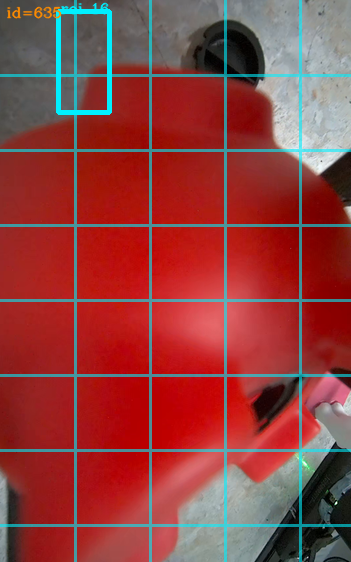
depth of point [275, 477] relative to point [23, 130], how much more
134 millimeters.
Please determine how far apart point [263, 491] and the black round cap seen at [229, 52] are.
362 millimeters.
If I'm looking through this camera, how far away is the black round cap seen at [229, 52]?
110 millimeters.
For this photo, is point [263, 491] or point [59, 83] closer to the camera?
Point [59, 83].
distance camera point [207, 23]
108 millimeters.
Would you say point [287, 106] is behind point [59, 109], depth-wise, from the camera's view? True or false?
True.
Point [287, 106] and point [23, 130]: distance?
134 millimeters.
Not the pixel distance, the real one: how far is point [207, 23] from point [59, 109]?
82 millimeters.
